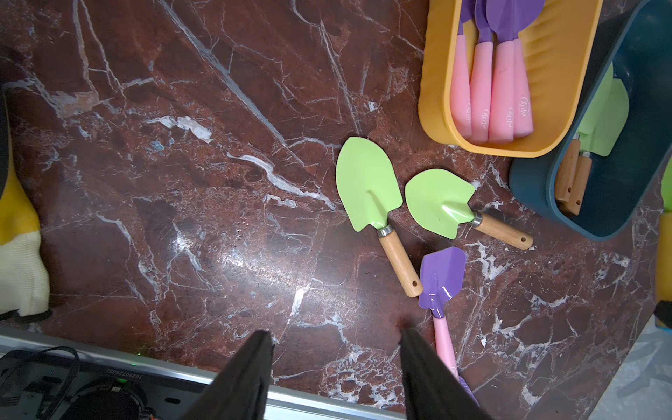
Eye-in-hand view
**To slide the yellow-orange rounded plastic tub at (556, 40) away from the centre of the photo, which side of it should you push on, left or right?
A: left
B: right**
A: left

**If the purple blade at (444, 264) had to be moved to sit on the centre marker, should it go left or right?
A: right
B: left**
B: left

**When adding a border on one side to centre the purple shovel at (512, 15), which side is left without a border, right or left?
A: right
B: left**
B: left

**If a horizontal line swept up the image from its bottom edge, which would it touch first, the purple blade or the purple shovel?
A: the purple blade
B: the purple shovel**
A: the purple blade

